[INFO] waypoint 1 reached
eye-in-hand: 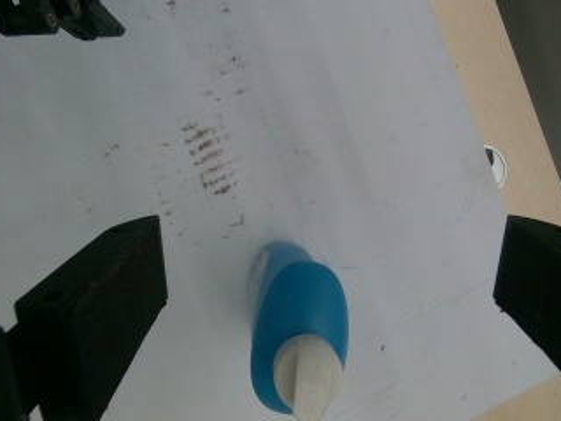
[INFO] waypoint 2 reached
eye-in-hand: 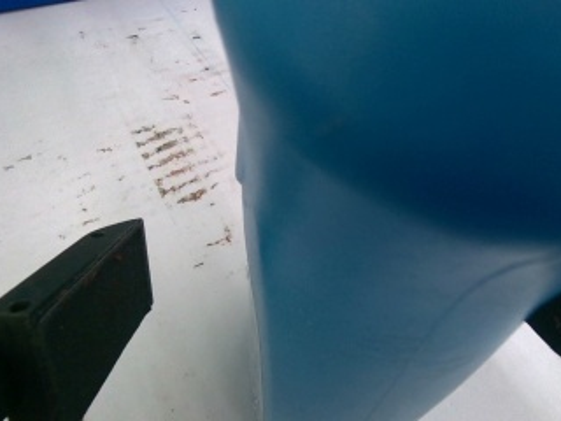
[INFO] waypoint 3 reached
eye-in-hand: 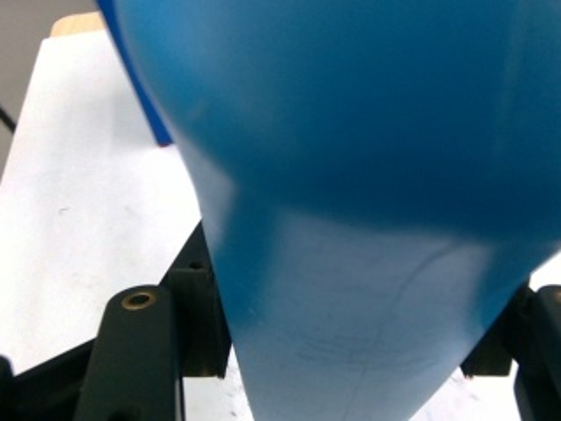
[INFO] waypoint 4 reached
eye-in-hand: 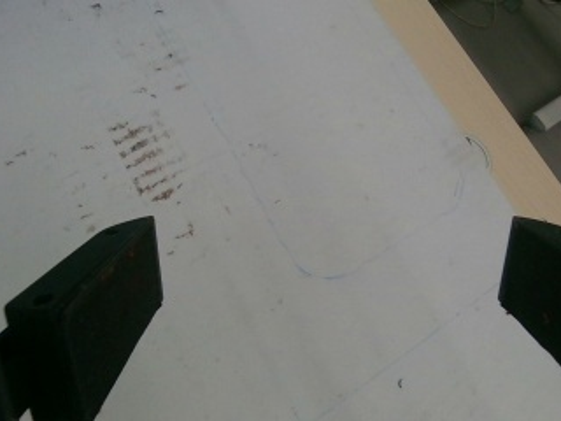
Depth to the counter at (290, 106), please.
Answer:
Approximately 32.9 cm.
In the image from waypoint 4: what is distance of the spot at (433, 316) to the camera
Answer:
Its depth is about 29.3 cm.
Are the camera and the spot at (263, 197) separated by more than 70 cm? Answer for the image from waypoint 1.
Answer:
No
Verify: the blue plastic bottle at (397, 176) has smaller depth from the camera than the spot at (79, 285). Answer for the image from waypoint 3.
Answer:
Yes
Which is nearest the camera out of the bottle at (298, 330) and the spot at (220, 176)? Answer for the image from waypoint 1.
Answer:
The bottle at (298, 330), by the look of it.
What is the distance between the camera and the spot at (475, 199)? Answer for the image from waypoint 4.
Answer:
The spot at (475, 199) sits about 33.2 cm away.
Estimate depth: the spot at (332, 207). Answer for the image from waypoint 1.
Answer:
Somewhere near 37.3 cm.
